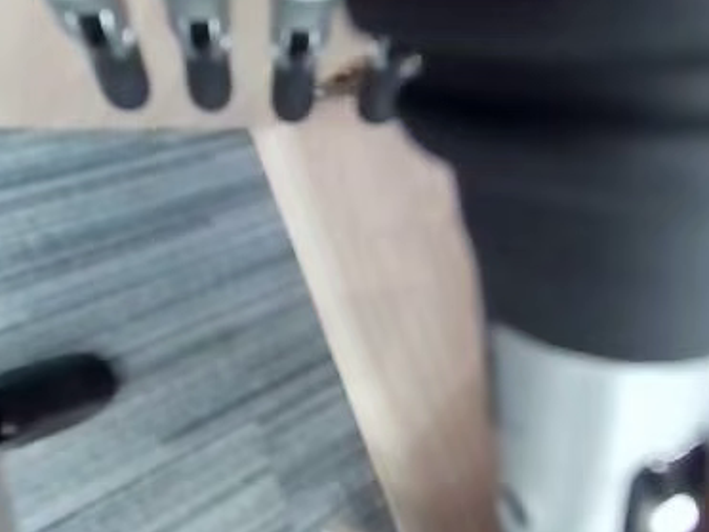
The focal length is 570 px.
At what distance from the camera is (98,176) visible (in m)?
0.56

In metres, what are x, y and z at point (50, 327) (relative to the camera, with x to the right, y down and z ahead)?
(-0.286, 0.057, 0.520)

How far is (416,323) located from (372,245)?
0.10m

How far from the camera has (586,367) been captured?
7.5cm

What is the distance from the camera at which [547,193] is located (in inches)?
2.48

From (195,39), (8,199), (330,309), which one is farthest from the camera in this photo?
(330,309)

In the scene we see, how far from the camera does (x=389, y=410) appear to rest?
0.65m

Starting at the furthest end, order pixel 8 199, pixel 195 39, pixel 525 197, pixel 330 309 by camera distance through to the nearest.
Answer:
pixel 330 309
pixel 8 199
pixel 195 39
pixel 525 197

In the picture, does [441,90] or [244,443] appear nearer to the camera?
[441,90]

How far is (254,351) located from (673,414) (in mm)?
587

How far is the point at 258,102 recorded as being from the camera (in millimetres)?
515

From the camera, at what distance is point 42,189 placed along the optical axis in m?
0.53

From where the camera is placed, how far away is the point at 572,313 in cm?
7.3

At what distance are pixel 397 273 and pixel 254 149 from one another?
218 millimetres

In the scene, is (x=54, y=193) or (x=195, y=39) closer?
(x=195, y=39)

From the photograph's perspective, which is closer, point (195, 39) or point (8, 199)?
point (195, 39)

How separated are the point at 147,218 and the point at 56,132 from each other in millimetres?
122

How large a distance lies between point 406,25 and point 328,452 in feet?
2.13

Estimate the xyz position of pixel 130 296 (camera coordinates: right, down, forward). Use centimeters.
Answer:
(-22.6, 3.0, 56.2)

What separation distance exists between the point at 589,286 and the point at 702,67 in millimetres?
30

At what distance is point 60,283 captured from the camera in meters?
0.53

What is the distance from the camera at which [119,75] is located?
134 mm

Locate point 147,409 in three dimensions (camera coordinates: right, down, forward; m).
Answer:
(-0.205, 0.140, 0.563)
